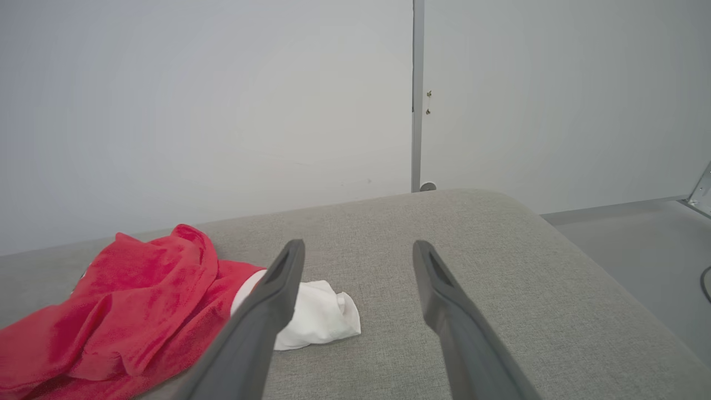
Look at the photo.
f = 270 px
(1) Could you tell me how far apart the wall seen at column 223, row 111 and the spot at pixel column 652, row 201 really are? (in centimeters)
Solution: The distance is about 126.5cm.
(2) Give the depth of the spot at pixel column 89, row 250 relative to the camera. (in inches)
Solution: Maybe 16.7in.
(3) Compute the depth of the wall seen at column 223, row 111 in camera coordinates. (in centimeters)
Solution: It's 52.2cm away.
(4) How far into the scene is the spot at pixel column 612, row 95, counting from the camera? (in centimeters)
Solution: About 66.2cm.
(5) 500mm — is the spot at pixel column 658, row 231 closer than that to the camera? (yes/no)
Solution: no
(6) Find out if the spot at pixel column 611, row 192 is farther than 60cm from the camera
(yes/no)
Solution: yes
